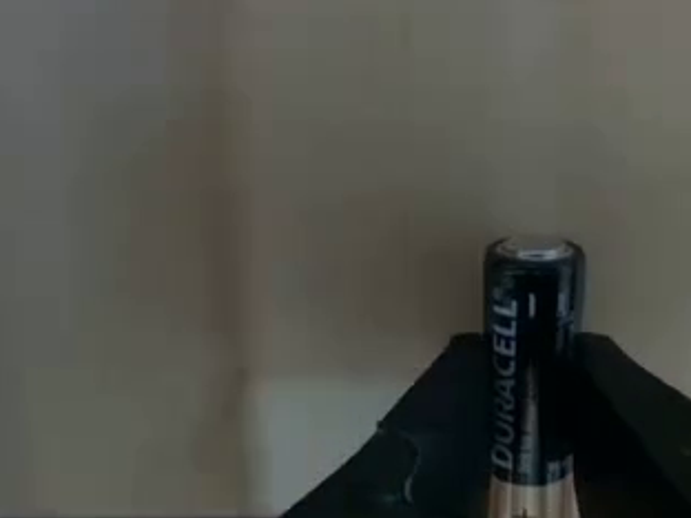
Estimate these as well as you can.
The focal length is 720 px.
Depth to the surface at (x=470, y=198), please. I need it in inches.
4.1 in
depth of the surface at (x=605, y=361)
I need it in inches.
3.5 in
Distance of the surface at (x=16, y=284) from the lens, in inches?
4.6 in
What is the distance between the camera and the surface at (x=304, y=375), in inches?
4.6 in
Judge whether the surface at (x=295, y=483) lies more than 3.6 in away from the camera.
Yes
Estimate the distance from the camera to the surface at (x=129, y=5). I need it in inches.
4.0 in
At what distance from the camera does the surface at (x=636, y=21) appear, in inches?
3.6 in
